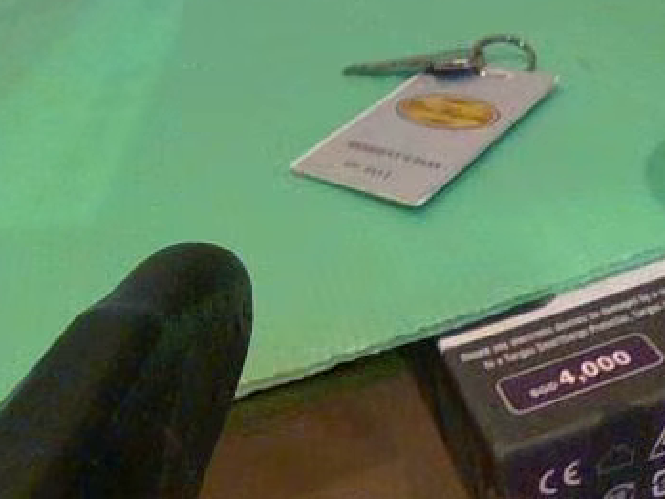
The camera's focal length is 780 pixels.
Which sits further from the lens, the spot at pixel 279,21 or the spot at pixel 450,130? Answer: the spot at pixel 279,21
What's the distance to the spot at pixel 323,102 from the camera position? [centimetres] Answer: approx. 28.2 centimeters
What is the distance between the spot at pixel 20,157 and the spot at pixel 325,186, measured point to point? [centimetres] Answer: approx. 12.8 centimeters
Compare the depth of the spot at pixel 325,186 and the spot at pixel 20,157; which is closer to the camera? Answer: the spot at pixel 325,186
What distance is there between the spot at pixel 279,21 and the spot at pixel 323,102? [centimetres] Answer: approx. 9.0 centimeters
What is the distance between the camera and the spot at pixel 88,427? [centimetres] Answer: approx. 6.5 centimeters
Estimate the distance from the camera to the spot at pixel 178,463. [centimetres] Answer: approx. 8.0 centimeters
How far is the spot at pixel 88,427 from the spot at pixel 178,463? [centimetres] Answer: approx. 1.7 centimeters
